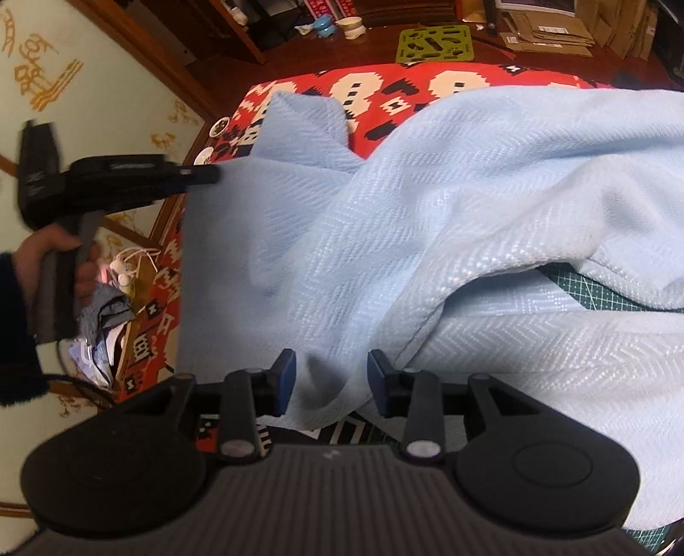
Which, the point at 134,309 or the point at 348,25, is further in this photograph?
the point at 348,25

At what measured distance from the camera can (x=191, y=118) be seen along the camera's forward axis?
4.243 ft

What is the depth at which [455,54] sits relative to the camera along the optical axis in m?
0.91

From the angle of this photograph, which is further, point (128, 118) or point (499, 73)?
point (128, 118)

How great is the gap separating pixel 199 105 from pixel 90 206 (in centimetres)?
141.6

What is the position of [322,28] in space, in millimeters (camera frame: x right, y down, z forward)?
(-62, -1371, 1326)

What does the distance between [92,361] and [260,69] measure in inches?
64.93

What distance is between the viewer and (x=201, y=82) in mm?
1743

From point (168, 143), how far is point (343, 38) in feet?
3.33

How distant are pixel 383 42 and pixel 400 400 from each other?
158.4 cm

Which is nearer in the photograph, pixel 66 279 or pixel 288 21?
pixel 66 279

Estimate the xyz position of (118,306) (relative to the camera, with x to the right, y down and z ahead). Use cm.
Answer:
(-69.1, 8.3, 85.3)

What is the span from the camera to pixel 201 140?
1373 millimetres

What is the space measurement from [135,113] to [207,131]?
1.387 ft

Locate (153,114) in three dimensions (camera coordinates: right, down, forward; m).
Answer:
(-0.799, -0.738, 1.105)

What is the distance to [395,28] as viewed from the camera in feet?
3.87

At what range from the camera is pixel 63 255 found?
7.36 inches

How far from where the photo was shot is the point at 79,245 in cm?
19.6

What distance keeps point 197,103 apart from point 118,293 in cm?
98.3

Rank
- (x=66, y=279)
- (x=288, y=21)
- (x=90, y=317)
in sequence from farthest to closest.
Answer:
(x=288, y=21) → (x=90, y=317) → (x=66, y=279)

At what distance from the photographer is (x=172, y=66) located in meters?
1.04

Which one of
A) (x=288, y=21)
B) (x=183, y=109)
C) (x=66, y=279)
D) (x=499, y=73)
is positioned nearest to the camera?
(x=66, y=279)

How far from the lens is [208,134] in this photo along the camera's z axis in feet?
4.58
